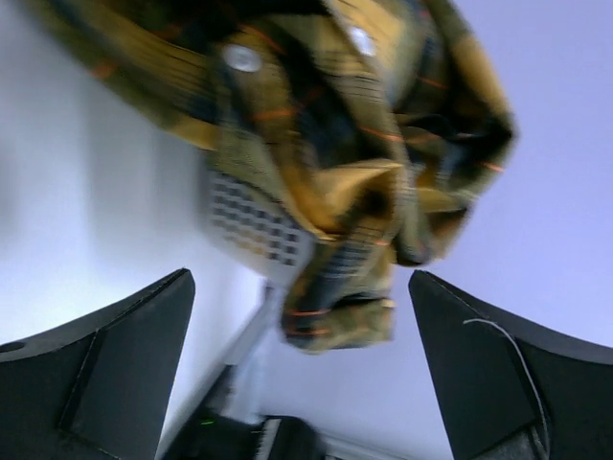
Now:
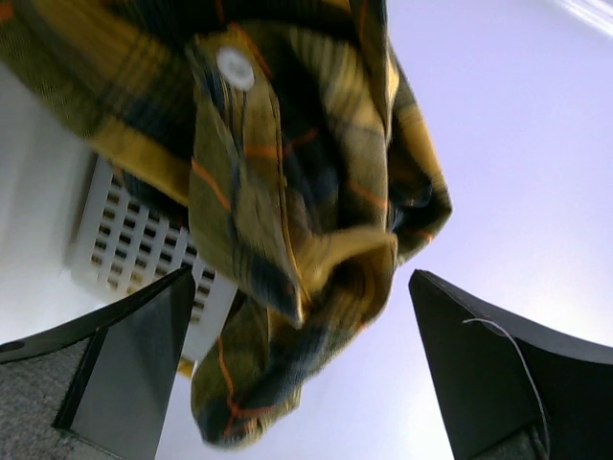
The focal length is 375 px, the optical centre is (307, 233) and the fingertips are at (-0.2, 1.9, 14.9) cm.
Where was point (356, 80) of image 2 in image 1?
[337, 41]
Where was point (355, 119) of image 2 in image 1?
[344, 72]
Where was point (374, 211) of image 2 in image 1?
[385, 144]
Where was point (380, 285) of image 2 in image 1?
[392, 207]
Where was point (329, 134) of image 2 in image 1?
[330, 89]
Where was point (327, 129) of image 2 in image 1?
[326, 86]
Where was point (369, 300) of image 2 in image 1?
[386, 220]
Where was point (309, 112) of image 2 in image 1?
[311, 75]
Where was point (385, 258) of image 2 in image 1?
[391, 183]
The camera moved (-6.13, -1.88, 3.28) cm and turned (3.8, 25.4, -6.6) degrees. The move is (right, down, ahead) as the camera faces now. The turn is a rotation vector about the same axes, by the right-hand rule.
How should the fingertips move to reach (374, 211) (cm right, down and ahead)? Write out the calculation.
Match in image 1: (385, 144)
Lens distortion: small
Corrected for the turn = (385, 144) rotated by (-3.8, -25.4, 6.6) degrees = (225, 170)
Parallax in x = 225 - 374 = -149 px
Pixels from centre = 225 - 307 = -82 px
Depth = (focal length * move right - pixels from centre * move ahead) / parallax = (375 * (-6.13) - (-82) * 3.28) / (-149) = (-2298.75 - (-268.96)) / (-149) = -2029.79 / (-149) = 13.6 cm
Right of the camera = (x - centre x) * depth / focal length = (374 - 307) * 13.6 / 375 = 2.4 cm
Down from the camera = (y - centre y) * depth / focal length = (211 - 233) * 13.6 / 375 = -0.8 cm
Offset = (right, down, depth) - fingertips = (2.4, -0.8, 13.6) - (-0.2, 1.9, 14.9) = (2.6, -2.7, -1.3) cm
Would the fingertips close on that exact spot? no
